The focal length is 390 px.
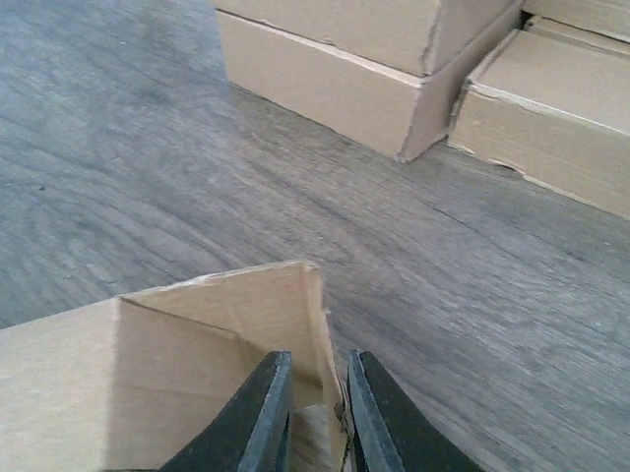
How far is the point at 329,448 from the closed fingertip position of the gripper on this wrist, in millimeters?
91

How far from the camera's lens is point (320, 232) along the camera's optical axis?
0.238m

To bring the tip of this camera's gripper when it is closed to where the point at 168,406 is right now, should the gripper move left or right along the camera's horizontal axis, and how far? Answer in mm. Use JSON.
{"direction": "left", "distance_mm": 37}

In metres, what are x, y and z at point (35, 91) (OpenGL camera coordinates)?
(-0.244, 0.127, -0.334)

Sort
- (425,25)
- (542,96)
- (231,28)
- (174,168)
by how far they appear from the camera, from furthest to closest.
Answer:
(231,28), (174,168), (542,96), (425,25)

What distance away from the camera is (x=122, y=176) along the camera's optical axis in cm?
26.9

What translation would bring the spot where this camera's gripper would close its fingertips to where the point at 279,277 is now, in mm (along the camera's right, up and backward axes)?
(-12, 22, -21)

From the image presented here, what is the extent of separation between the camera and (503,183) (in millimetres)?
266

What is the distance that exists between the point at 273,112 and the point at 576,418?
279 millimetres

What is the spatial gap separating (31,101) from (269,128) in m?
0.210

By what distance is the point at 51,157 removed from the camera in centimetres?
28.1

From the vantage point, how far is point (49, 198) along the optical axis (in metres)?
0.256

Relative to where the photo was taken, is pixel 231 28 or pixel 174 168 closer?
pixel 174 168

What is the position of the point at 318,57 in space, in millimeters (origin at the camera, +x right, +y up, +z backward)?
(4, 123, -263)

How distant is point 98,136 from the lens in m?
0.297

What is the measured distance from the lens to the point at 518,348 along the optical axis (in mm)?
193

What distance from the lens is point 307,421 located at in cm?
17.2

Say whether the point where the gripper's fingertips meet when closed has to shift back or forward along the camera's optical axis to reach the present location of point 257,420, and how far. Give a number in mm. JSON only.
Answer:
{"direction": "back", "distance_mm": 31}

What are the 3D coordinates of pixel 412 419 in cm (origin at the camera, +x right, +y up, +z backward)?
(1.6, -3.0, -6.2)

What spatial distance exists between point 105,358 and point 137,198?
18.5 centimetres

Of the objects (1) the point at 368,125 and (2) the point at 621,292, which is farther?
(1) the point at 368,125

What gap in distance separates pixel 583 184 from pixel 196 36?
377 millimetres

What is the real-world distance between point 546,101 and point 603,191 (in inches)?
2.69

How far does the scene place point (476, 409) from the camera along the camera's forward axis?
17.5cm

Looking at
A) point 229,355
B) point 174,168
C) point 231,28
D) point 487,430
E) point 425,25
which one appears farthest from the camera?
point 231,28

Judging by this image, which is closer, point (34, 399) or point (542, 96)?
point (34, 399)

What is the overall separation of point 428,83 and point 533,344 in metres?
0.160
